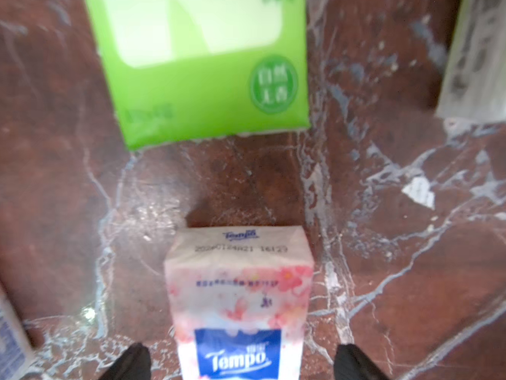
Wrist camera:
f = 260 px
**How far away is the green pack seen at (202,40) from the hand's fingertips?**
9.4 cm

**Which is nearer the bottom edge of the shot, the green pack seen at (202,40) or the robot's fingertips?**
the robot's fingertips

